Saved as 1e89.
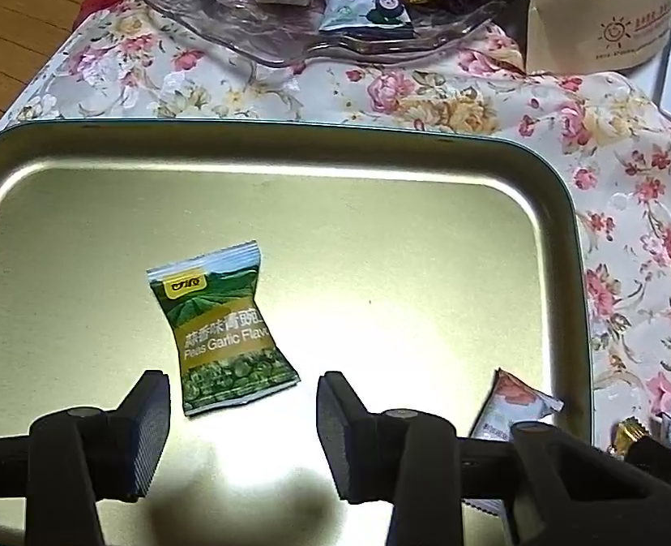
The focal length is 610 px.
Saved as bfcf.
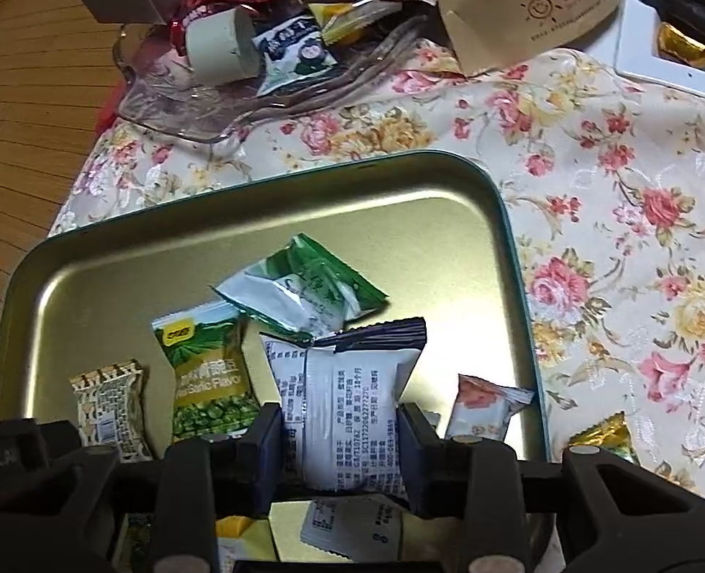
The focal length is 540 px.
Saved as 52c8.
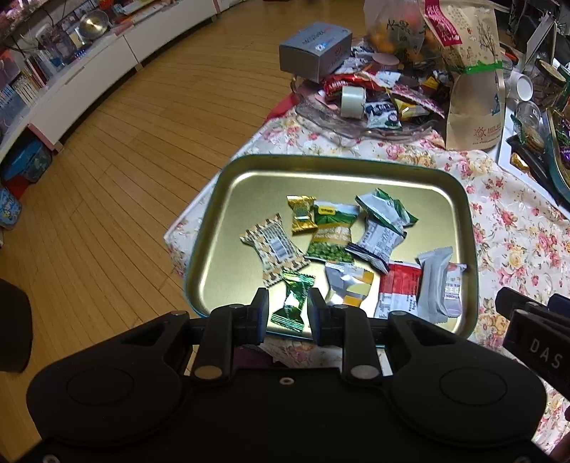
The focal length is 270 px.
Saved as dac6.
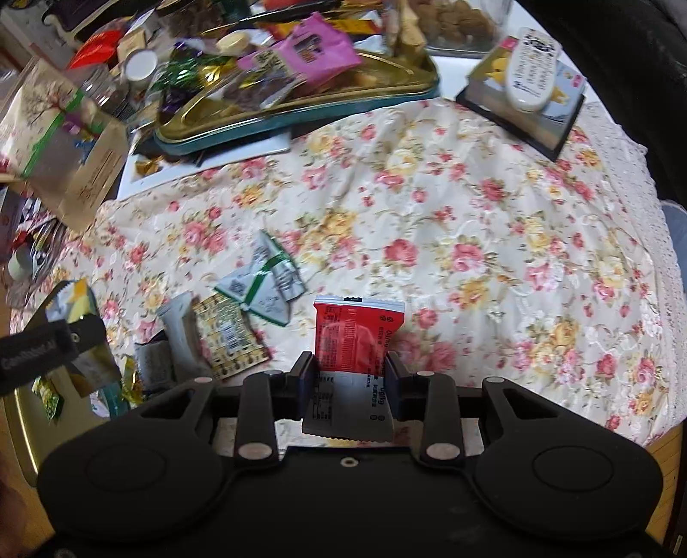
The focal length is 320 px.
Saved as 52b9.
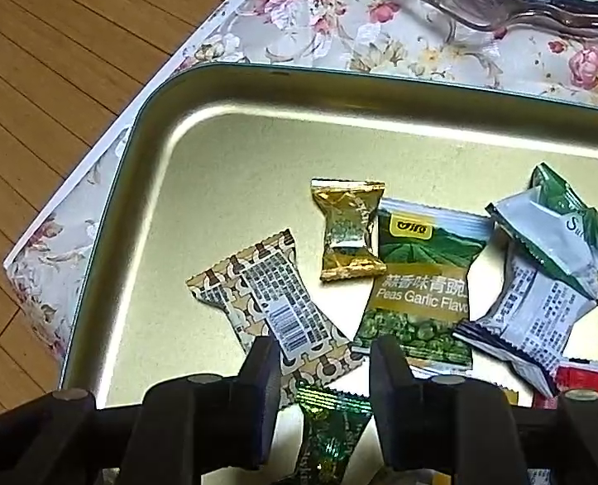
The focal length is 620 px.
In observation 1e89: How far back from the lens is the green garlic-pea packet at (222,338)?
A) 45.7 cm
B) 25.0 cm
B) 25.0 cm
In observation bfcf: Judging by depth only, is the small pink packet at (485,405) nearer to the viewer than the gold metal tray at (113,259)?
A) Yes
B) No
A) Yes
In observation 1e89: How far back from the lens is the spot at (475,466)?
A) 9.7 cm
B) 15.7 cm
A) 9.7 cm
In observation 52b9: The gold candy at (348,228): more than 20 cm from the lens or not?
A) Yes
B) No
A) Yes
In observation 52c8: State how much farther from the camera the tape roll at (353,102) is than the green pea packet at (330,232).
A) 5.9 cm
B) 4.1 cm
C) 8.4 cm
B) 4.1 cm
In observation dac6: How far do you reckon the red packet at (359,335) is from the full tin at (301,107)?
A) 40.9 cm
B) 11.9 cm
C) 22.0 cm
C) 22.0 cm
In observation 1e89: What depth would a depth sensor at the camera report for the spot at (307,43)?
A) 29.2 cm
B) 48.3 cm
A) 29.2 cm
